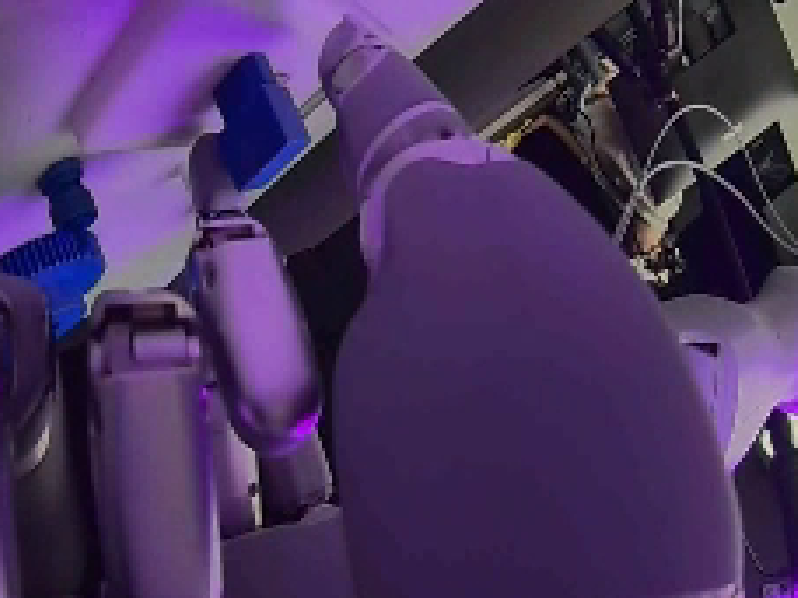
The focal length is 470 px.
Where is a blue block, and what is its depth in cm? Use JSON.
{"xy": [264, 131], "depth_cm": 12.1}
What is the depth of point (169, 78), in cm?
11.1
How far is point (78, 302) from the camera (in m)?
0.166
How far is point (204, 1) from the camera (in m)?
0.096
